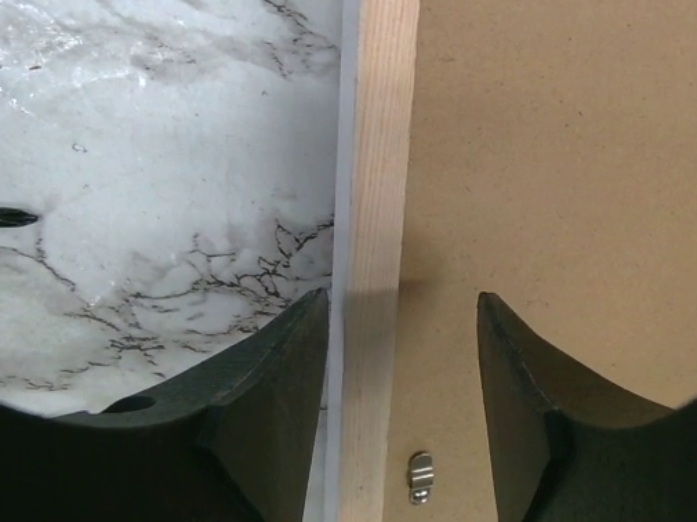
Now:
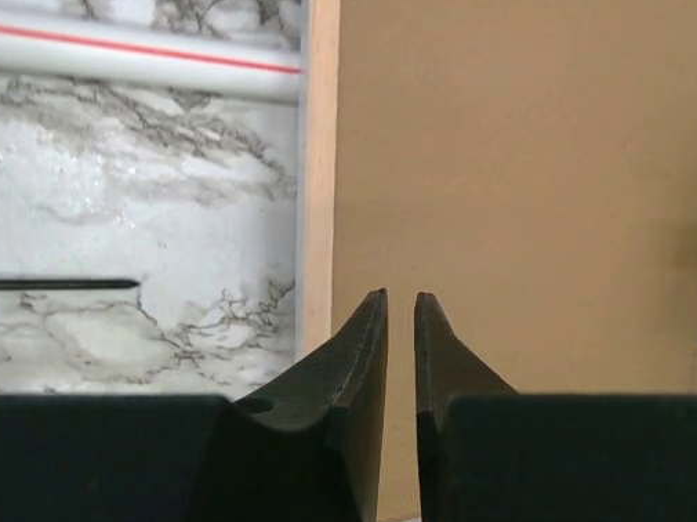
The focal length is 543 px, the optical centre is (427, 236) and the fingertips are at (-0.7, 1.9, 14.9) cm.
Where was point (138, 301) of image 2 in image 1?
[39, 249]
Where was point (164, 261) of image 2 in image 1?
[85, 178]
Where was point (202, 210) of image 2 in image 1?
[153, 87]
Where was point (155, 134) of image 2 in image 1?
out of view
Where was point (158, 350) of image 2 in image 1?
[80, 334]
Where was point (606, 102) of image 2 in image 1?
out of view
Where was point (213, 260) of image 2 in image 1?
[176, 180]
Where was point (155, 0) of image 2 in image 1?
out of view
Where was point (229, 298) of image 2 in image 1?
[206, 250]
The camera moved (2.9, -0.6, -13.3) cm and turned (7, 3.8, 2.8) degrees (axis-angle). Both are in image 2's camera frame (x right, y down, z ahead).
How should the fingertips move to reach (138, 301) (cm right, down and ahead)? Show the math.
Same point in image 1: (39, 249)
Lens distortion: small
Corrected for the turn = (39, 249) rotated by (-7, -3.8, -2.8) degrees = (-21, 340)
Shift in x = -21 − 138 = -159 px
Pixels from centre = -21 − 427 = -448 px
Depth = (focal length × move right − pixels from centre × move ahead) ÷ shift = (543 × 2.9 − (-448) × (-13.3)) ÷ (-159) = (1574.7 − 5958.4) ÷ (-159) = -4383.7 ÷ (-159) = 27.6 cm
Right of the camera = (x − centre x) × depth ÷ focal length = (138 − 427) × 27.6 ÷ 543 = -14.7 cm
Down from the camera = (y − centre y) × depth ÷ focal length = (301 − 236) × 27.6 ÷ 543 = 3.3 cm
From the fingertips = (right, down, depth) − fingertips = (-14.7, 3.3, 27.6) − (-0.7, 1.9, 14.9) = (-14.0, 1.4, 12.7) cm
Would closing now pinch that exact spot? no
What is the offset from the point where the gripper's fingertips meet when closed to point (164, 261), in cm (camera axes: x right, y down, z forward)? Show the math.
Same point in image 1: (85, 178)
Lens distortion: small
Corrected for the turn = (85, 178) rotated by (-7, -3.8, -2.8) degrees = (33, 262)
Shift in x = 33 − 164 = -131 px
Pixels from centre = 33 − 427 = -394 px
Depth = (focal length × move right − pixels from centre × move ahead) ÷ shift = (543 × 2.9 − (-394) × (-13.3)) ÷ (-131) = (1574.7 − 5240.2) ÷ (-131) = -3665.5 ÷ (-131) = 28.0 cm
Right of the camera = (x − centre x) × depth ÷ focal length = (164 − 427) × 28.0 ÷ 543 = -13.6 cm
Down from the camera = (y − centre y) × depth ÷ focal length = (261 − 236) × 28.0 ÷ 543 = 1.3 cm
From the fingertips = (right, down, depth) − fingertips = (-13.6, 1.3, 28.0) − (-0.7, 1.9, 14.9) = (-12.9, -0.6, 13.1) cm
Would closing now pinch that exact spot? no
